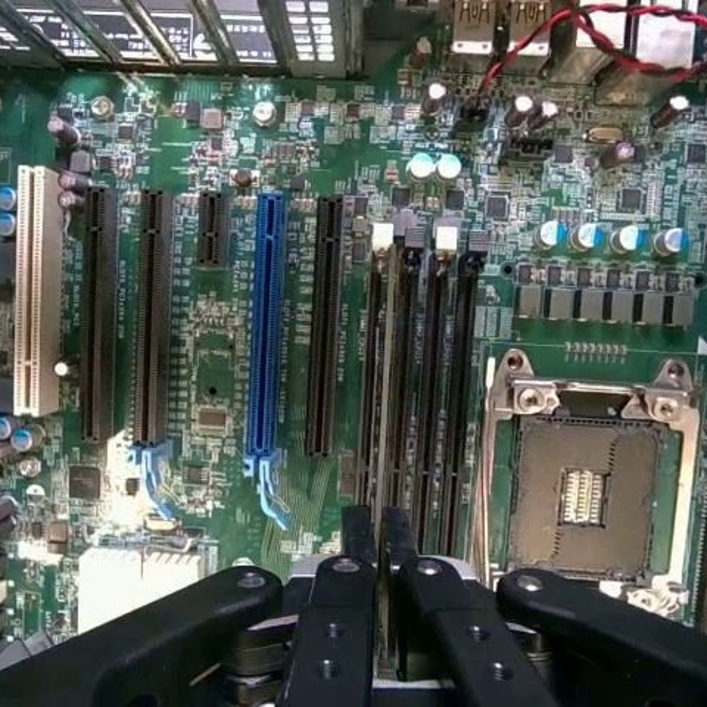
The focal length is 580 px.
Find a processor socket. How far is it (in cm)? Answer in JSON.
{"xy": [589, 494], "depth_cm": 20.5}
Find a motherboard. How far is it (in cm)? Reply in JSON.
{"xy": [211, 354], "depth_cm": 20.8}
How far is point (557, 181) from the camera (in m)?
0.20
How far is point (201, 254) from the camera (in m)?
0.20
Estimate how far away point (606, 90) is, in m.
0.19
